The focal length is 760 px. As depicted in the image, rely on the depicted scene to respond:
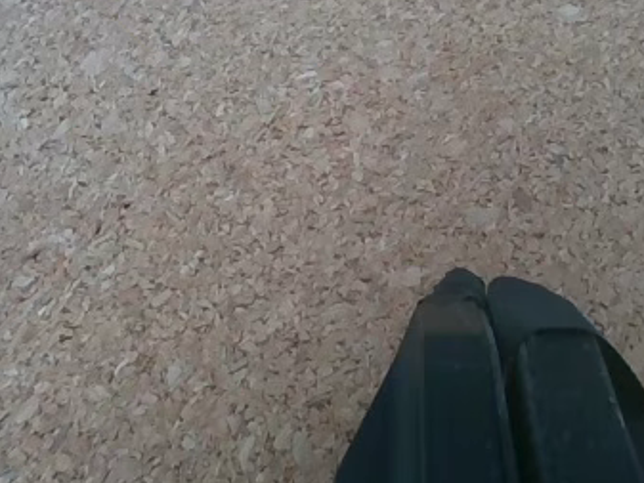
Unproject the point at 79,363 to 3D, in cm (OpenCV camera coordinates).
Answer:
(-3.3, 1.7, 11.0)

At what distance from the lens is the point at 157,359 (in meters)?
0.11

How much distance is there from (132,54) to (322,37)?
35mm

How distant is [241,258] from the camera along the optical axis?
0.12 m

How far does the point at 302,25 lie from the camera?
14.0 cm

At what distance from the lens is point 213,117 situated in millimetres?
131

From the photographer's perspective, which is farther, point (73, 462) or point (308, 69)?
point (308, 69)

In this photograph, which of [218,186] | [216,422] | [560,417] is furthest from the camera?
[218,186]

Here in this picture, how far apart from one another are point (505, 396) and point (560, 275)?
4.1cm

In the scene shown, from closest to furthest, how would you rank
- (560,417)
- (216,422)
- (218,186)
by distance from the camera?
(560,417) → (216,422) → (218,186)

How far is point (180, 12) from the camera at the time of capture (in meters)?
0.15

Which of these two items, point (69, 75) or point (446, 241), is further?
point (69, 75)

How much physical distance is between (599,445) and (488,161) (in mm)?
63

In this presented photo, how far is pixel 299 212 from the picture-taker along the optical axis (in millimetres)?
118

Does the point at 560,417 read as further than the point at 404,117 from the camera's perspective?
No

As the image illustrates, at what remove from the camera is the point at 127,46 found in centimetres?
14.4

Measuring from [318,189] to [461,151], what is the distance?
2.4cm

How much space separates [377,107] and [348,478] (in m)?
0.07

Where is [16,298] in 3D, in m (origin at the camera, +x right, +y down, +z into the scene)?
(-0.045, 0.008, 0.118)

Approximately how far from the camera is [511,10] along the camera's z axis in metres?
0.13

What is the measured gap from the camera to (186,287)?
0.11 meters

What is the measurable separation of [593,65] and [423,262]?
48 mm

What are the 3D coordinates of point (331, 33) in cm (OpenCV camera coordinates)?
(0.2, -3.8, 13.7)
